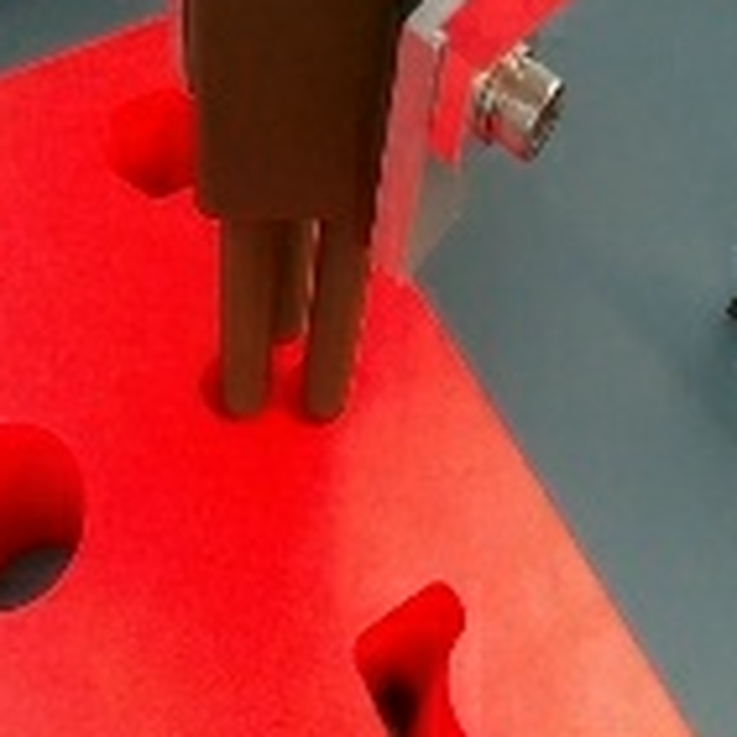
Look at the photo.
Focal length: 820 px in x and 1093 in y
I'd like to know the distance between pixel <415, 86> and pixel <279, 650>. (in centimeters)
9.8
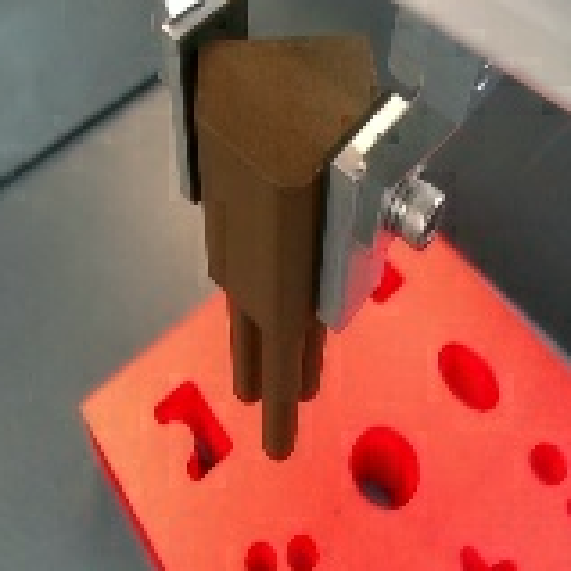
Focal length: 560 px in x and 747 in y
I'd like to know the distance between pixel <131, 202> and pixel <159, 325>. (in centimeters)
9.2
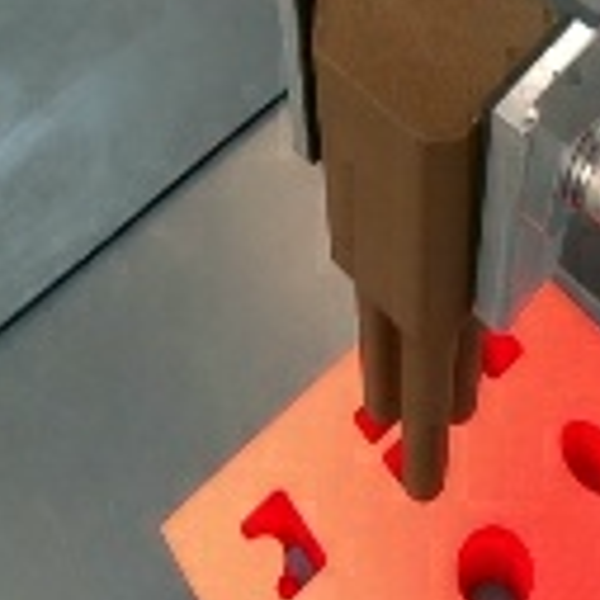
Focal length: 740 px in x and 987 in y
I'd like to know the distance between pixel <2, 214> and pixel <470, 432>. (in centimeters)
33.7
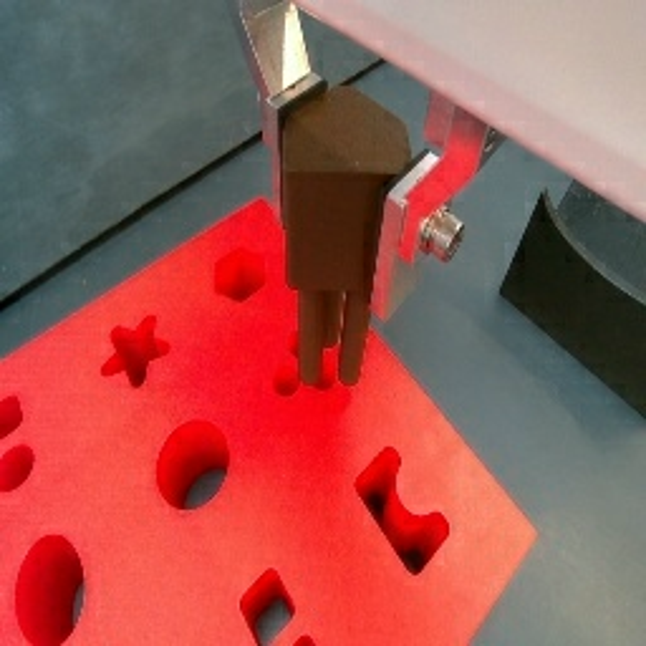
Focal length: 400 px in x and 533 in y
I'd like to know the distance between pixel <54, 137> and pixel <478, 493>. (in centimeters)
35.1
